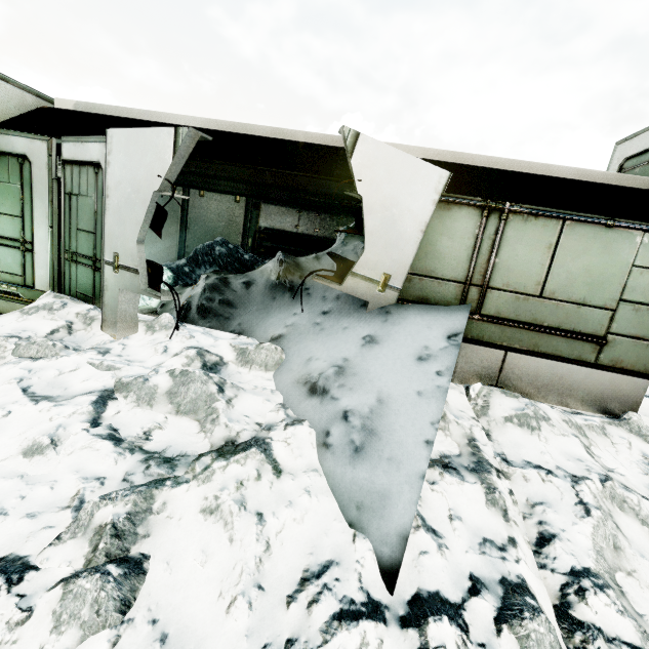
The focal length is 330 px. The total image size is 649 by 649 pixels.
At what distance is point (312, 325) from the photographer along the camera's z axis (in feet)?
15.7

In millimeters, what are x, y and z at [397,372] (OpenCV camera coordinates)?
(786, 519, 3537)

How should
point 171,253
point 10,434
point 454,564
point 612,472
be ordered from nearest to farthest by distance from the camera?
point 454,564, point 10,434, point 612,472, point 171,253

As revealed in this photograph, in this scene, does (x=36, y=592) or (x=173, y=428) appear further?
(x=173, y=428)

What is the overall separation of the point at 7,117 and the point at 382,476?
28.4ft

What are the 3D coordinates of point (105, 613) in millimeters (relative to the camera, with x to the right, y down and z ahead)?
(-1075, 1416, 1612)

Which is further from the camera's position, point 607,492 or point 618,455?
point 618,455

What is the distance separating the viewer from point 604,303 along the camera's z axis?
416 centimetres

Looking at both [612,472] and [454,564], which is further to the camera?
[612,472]

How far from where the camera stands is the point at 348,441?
9.48 ft

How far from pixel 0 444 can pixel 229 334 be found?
9.35ft

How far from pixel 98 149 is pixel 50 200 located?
5.09 feet

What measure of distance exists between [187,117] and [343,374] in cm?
548

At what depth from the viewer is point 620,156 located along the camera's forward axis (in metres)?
5.70

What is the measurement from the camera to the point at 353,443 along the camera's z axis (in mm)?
2859

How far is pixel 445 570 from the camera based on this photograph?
6.87 ft

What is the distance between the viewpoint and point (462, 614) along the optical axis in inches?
72.1

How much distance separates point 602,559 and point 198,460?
309cm

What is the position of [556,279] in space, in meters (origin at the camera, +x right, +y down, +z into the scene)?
(2.97, -0.58, 4.19)

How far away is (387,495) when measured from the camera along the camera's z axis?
8.07 ft

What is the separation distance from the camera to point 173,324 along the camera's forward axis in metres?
4.88

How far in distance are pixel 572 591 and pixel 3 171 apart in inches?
340

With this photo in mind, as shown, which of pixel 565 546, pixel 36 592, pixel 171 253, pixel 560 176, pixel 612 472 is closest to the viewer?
pixel 36 592
